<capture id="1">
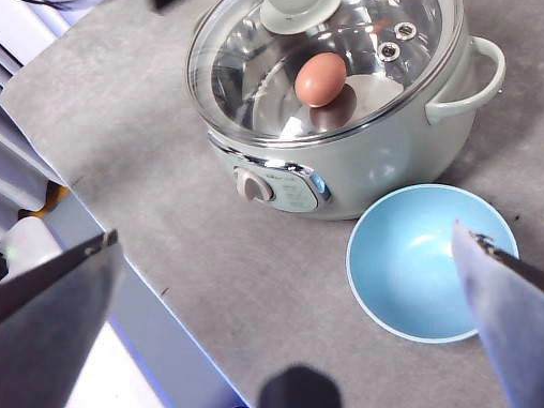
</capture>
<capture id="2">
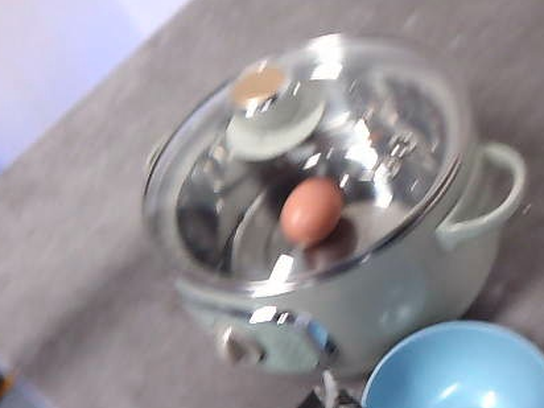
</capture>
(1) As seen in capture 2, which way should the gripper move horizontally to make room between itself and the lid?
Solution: left
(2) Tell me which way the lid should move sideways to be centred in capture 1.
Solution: left
